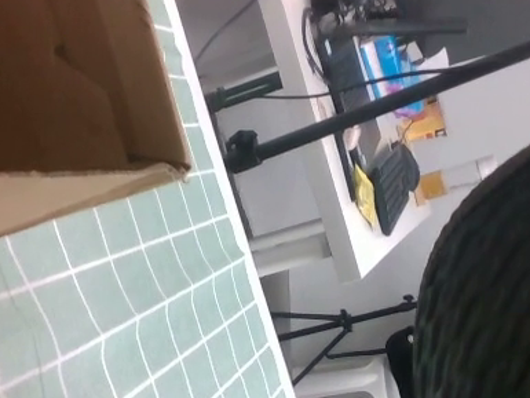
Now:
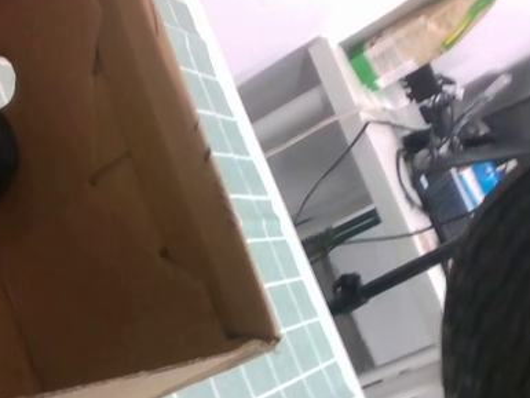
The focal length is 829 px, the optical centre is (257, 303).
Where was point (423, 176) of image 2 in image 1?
[327, 42]
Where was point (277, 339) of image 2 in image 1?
[186, 168]
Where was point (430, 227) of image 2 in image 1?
[327, 94]
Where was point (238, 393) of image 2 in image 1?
[125, 236]
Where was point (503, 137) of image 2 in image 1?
[407, 13]
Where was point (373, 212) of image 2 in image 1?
[271, 76]
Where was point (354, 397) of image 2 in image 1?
[243, 256]
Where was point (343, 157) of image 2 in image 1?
[248, 7]
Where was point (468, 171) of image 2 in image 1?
[370, 45]
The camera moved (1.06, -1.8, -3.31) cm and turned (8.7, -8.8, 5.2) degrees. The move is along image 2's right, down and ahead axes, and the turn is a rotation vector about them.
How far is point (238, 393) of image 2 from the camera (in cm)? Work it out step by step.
Same point in image 1: (125, 236)
Lens distortion: small
With the camera's turn undone = (125, 236) rotated by (-8.7, 8.8, -5.2) degrees = (254, 369)
Parallax in y = 369 - 393 = -24 px
Pixels from centre = 369 - 303 = 66 px
Depth = (focal length * move down - pixels from centre * move ahead) / parallax = (829 * (-1.8) - 66 * (-3.31)) / (-24) = (-1492.2 - (-218.46)) / (-24) = -1273.74 / (-24) = 53.1 cm
